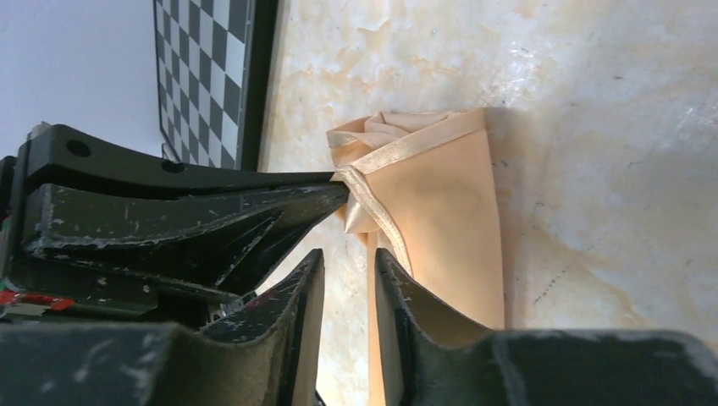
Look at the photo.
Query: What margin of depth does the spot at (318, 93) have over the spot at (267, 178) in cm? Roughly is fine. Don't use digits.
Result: nine centimetres
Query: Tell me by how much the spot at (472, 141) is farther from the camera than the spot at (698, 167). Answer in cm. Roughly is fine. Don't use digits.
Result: four centimetres
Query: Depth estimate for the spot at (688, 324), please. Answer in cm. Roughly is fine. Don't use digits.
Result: twelve centimetres
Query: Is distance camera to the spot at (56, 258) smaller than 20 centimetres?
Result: yes
